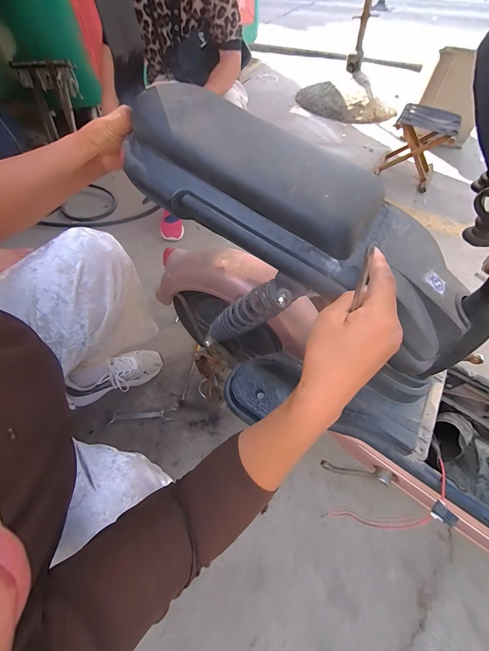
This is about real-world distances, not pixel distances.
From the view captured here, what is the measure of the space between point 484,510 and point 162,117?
0.67 m

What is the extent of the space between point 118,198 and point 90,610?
164.2 cm

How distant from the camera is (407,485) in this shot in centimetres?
44.9

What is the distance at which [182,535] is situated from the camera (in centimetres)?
27.8

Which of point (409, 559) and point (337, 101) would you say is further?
point (337, 101)

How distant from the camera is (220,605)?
559 millimetres

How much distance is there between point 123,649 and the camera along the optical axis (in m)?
0.22

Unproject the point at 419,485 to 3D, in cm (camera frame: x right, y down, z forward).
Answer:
(27.6, 25.3, 42.8)

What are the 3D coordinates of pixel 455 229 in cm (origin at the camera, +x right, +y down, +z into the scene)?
(95.8, -43.6, 123.1)

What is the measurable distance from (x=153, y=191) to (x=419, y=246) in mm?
320

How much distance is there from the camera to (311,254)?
28.5 centimetres

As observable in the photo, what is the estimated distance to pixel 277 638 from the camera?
20.84 inches

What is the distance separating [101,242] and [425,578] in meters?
0.93

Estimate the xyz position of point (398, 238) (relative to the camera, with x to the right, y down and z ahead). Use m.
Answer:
(0.181, -0.102, 0.318)

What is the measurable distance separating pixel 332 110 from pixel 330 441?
7.245ft

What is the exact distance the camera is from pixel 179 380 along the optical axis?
2.639 feet

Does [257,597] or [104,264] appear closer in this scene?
[104,264]

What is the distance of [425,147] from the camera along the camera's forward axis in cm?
133.6

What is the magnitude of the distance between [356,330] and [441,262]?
0.19m

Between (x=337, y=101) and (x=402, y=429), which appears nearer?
(x=402, y=429)

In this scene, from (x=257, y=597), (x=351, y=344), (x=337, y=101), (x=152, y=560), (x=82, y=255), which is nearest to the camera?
(x=351, y=344)

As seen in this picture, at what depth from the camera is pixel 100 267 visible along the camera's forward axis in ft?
1.37

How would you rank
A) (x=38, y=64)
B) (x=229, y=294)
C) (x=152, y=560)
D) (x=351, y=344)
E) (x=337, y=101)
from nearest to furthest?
1. (x=351, y=344)
2. (x=152, y=560)
3. (x=229, y=294)
4. (x=38, y=64)
5. (x=337, y=101)
